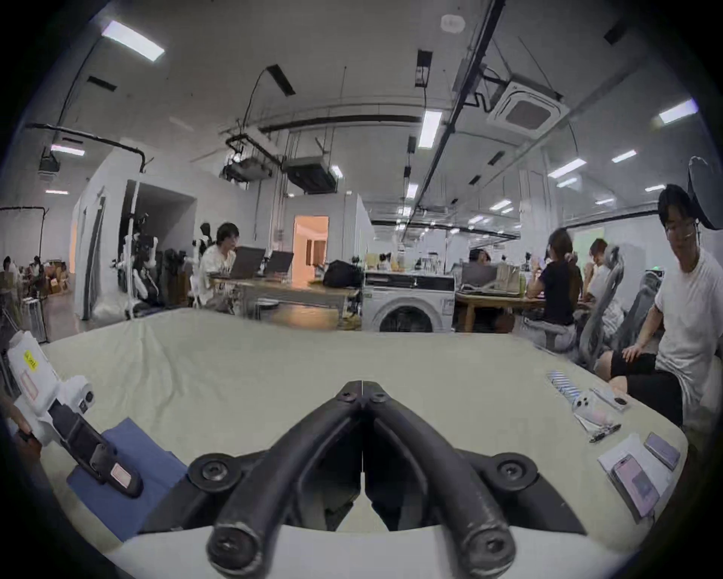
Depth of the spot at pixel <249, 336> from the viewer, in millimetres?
Around 780 millimetres

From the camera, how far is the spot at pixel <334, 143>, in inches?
Around 230.5 inches

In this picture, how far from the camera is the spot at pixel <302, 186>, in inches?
Around 216.0 inches

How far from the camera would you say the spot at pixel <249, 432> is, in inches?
Around 11.3 inches

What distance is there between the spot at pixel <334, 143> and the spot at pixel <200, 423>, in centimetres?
Around 749.9 centimetres

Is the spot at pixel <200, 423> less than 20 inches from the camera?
Yes

